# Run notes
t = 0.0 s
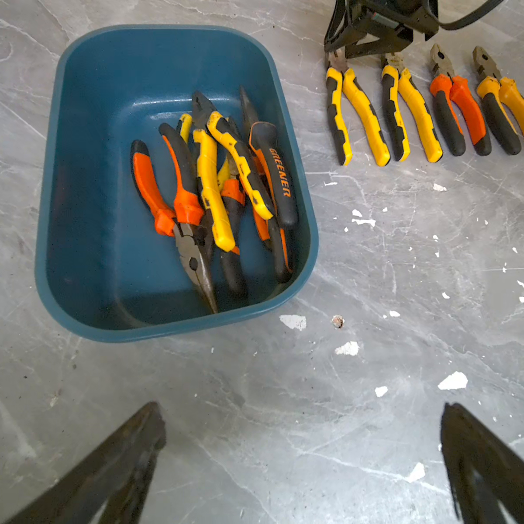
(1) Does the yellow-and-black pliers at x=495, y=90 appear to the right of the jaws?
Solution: yes
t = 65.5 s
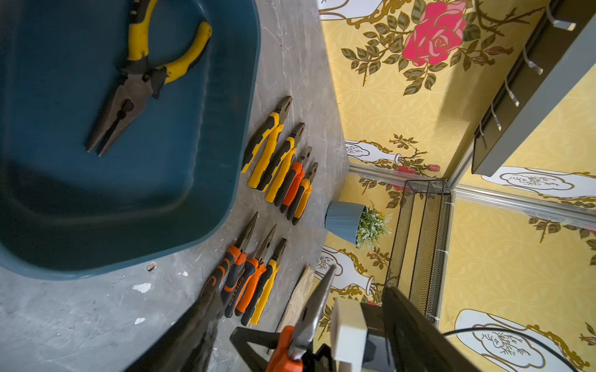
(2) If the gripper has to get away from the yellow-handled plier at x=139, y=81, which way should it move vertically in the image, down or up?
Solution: down
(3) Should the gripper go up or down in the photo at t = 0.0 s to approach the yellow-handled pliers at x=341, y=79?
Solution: up
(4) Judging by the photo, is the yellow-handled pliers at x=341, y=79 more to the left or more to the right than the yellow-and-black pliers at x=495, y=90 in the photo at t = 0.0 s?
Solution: left
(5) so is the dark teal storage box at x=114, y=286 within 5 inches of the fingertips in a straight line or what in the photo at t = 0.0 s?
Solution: no
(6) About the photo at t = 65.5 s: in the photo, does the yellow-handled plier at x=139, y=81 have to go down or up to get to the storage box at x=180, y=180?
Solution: down
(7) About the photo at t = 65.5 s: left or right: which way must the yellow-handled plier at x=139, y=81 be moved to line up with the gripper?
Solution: right
